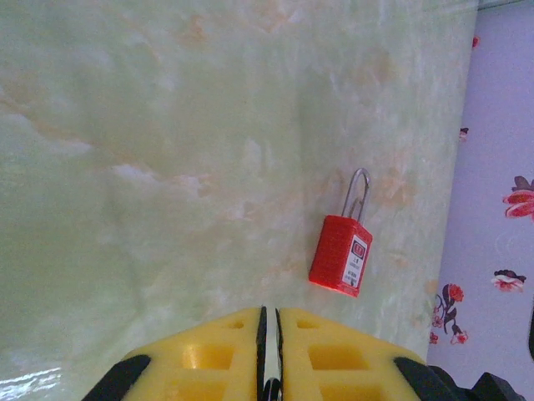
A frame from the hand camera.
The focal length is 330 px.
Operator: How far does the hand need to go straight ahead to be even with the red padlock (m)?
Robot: approximately 0.092 m
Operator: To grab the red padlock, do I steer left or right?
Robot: right
